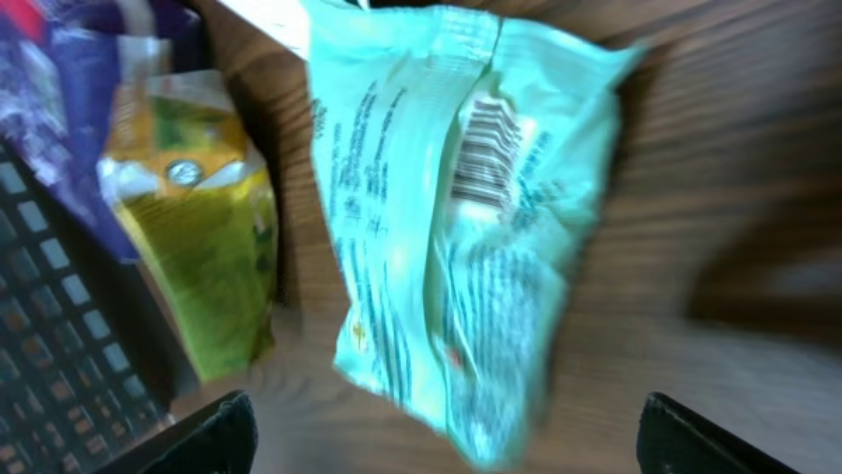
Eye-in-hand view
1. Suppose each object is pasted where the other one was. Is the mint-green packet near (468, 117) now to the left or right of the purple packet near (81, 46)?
left
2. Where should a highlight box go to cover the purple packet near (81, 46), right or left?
left
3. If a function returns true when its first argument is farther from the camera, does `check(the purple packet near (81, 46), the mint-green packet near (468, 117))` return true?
yes
